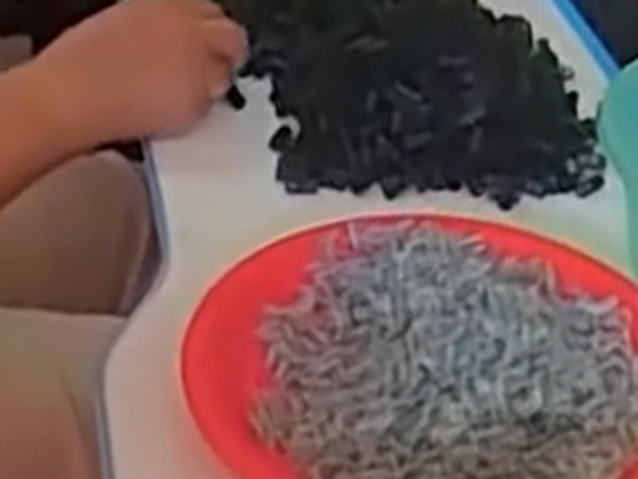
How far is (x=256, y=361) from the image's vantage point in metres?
0.712

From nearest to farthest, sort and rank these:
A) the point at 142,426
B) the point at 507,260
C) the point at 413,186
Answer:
the point at 142,426, the point at 507,260, the point at 413,186

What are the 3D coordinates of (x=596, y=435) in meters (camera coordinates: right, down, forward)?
(0.122, 0.087, 0.670)

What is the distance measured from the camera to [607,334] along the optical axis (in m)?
0.724

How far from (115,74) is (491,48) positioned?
0.226m

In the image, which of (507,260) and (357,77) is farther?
(357,77)

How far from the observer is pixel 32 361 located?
0.956m

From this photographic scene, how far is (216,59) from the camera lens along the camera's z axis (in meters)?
0.911

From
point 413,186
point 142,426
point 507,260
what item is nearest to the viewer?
point 142,426

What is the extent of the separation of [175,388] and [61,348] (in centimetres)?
33.7

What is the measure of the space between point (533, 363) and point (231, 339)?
138 millimetres

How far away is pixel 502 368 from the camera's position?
67.3cm

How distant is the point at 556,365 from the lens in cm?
68.8

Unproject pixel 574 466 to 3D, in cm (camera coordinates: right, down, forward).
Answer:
(10.9, 9.7, 65.1)

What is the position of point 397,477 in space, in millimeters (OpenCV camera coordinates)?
(33, 101, 648)

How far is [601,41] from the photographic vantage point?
3.739 ft

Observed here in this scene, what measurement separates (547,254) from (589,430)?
0.126m

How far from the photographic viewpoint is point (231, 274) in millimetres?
743

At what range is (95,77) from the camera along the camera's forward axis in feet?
2.787

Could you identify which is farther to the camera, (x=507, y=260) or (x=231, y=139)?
(x=231, y=139)

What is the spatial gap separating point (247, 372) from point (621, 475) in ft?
0.572

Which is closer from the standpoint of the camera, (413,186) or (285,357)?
(285,357)

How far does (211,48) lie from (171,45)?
30mm
